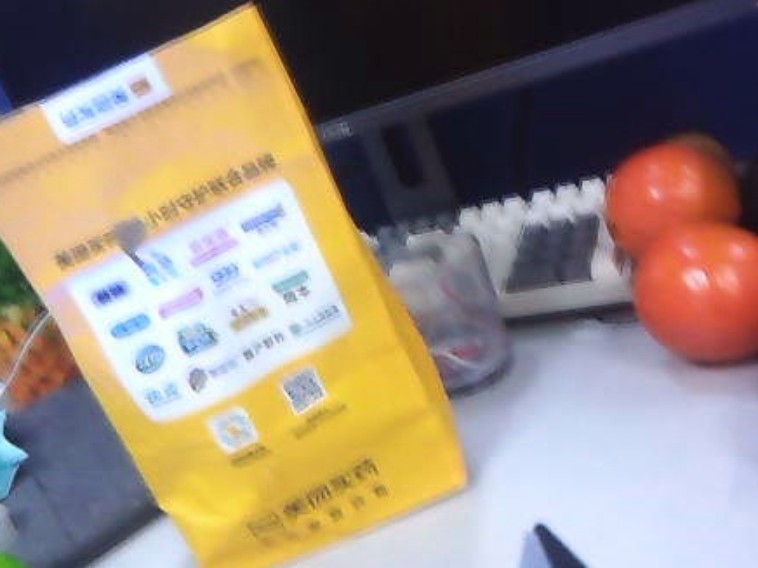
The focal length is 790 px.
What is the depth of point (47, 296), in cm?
38.3
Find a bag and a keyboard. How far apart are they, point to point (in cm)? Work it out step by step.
Bag: pixel (162, 198), depth ≈ 36.8 cm
Keyboard: pixel (555, 261), depth ≈ 55.2 cm
Gap across the image ≈ 24.6 cm
Depth gap = 55.2 - 36.8 = 18.4 cm
Distance = √(gap across the image² + depth gap²) = √(24.6² + 18.4²) = 30.7 cm
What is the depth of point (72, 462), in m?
0.601
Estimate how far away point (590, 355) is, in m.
0.500
